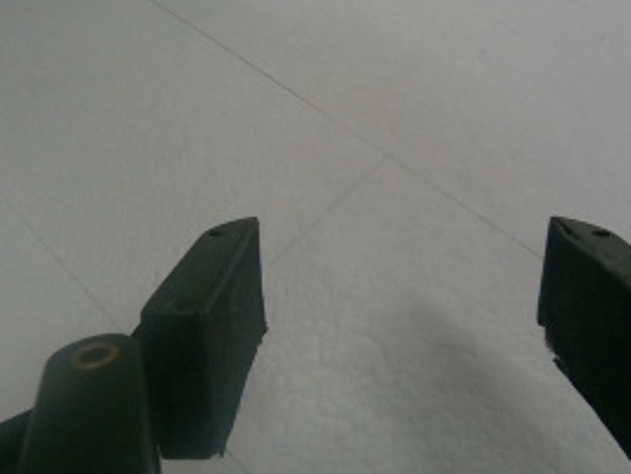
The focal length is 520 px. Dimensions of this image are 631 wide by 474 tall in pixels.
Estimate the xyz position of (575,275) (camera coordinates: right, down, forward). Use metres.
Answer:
(0.042, 0.006, 0.081)

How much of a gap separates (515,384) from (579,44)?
5.20 inches

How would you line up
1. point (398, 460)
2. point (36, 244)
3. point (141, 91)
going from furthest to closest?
point (141, 91)
point (36, 244)
point (398, 460)

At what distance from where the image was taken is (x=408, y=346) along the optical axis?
134 millimetres

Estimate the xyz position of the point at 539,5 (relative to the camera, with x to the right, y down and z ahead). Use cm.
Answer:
(8.9, -9.1, 19.6)

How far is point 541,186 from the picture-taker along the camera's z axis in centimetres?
15.4

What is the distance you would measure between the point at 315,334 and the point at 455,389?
0.126 ft

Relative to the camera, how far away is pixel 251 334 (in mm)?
93

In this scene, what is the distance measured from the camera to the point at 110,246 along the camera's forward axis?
0.522ft

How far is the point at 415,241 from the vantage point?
0.149m

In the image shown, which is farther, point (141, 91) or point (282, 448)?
point (141, 91)

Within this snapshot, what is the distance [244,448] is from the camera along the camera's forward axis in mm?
126

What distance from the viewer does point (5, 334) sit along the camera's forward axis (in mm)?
148

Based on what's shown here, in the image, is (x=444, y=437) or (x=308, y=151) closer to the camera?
(x=444, y=437)

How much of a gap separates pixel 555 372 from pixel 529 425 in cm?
1.5

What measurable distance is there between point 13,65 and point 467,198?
0.178 meters

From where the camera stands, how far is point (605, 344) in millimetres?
74

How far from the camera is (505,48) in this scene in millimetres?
185

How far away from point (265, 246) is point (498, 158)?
0.079 metres

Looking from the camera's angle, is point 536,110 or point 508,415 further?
point 536,110

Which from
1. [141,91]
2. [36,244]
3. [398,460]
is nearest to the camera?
[398,460]

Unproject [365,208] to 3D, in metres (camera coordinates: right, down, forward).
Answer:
(0.015, -0.009, 0.157)

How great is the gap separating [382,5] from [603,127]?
0.321 feet
